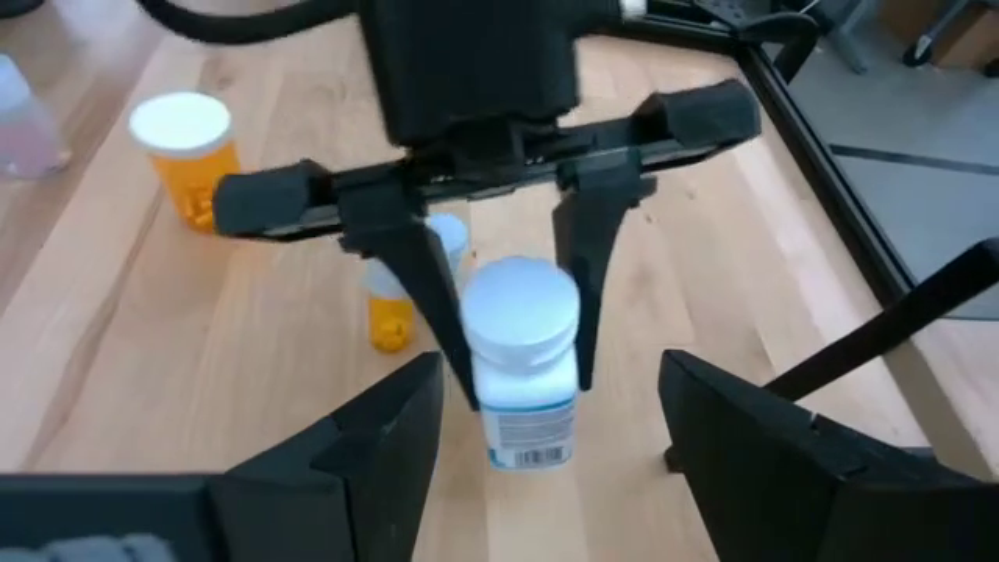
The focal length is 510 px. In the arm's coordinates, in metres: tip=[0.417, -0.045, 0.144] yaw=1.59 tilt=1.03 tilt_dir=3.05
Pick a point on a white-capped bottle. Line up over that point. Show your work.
White-capped bottle: at (523, 367)
Spot straight below the gripper: (467, 529)
Offset right in the picture ~ 0.005 m
Offset up in the picture ~ 0.028 m
Picture right, in the arm's axes = (cos(yaw), sin(yaw)) = (cos(1.59), sin(1.59)) = (-0.019, 1.000)
Picture up, in the arm's axes = (-sin(yaw), cos(yaw)) = (-1.000, -0.019)
Move = offset right * picture right + offset up * picture up = 0.005 * (-0.019, 1.000) + 0.028 * (-1.000, -0.019) = (-0.028, 0.004) m
New position = tip + move = (0.417, -0.045) + (-0.028, 0.004) = (0.389, -0.041) m
Length of the move = sqrt((-0.028)**2 + 0.004**2) = 0.028 m
Lined up to begin with (within 0.02 m)? 0.028 >= 0.02, so no
